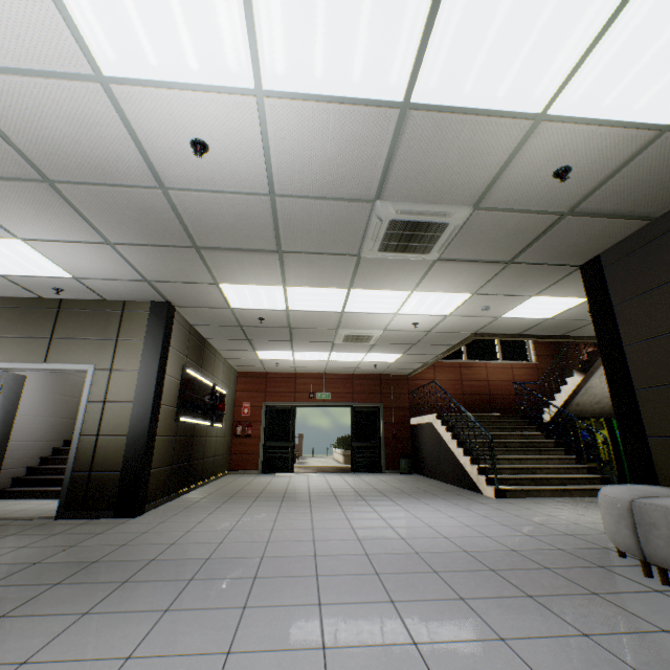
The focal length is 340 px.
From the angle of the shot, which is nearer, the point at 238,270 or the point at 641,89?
the point at 641,89

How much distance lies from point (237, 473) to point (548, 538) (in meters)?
9.05

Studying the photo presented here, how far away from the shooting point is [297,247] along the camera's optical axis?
13.4ft

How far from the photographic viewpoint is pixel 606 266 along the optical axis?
4.11 metres

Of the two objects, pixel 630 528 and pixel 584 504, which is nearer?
pixel 630 528

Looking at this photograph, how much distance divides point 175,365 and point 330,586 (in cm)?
475

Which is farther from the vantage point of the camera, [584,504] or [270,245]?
[584,504]

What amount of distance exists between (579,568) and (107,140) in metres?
5.27

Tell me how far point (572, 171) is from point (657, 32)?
3.46 ft

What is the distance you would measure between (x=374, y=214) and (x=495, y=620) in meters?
3.34

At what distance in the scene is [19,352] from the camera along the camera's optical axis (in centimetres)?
525

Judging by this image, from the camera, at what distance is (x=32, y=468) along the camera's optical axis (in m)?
6.79

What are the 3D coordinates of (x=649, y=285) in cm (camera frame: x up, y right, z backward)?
(53, 337, -359)

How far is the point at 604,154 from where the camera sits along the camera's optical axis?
8.96 ft

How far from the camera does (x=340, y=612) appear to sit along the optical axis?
2.16 m

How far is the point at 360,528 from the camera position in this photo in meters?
4.21

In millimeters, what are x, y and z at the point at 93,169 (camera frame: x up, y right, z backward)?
(1431, -2081, -2889)

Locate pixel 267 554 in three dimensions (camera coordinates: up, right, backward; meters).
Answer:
(-2.13, -0.66, -3.25)

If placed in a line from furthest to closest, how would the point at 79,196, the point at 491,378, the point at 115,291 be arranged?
the point at 491,378, the point at 115,291, the point at 79,196

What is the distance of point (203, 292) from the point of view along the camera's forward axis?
17.5 feet

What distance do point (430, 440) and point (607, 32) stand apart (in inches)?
372

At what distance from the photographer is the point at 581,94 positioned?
2258 millimetres

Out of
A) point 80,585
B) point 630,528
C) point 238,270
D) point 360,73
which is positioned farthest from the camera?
point 238,270
